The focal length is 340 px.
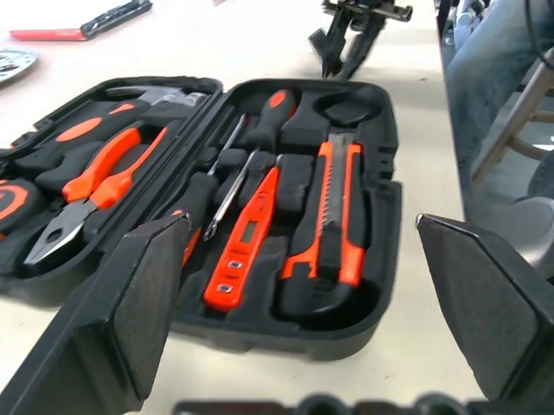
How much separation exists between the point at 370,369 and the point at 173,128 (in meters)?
0.215

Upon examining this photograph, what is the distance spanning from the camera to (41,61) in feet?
1.525

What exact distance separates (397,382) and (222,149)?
0.618ft

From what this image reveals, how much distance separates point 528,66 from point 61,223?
0.891 meters

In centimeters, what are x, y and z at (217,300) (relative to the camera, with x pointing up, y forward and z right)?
(-4.2, 15.4, -2.7)

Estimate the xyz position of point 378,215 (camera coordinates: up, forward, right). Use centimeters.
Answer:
(-0.4, 18.6, 5.5)

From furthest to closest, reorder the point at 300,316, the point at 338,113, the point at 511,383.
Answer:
the point at 338,113 → the point at 300,316 → the point at 511,383

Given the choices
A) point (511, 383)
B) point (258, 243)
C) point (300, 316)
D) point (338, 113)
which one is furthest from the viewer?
point (338, 113)

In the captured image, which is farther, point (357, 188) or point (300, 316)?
point (357, 188)

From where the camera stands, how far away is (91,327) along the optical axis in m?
0.057

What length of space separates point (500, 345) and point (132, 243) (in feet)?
0.255

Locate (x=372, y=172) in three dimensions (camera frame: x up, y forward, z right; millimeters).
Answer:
(21, 208, 57)

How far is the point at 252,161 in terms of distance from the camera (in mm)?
232

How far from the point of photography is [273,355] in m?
0.155

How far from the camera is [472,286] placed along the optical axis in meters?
0.076

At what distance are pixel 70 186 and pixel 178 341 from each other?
129mm

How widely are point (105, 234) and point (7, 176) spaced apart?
0.138 meters

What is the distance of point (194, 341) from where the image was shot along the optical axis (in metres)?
0.165

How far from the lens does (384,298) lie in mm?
144

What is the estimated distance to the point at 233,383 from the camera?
0.147m

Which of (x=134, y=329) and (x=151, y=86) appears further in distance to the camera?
(x=151, y=86)

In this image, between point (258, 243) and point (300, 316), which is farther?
point (258, 243)

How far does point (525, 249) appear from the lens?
34.6 centimetres
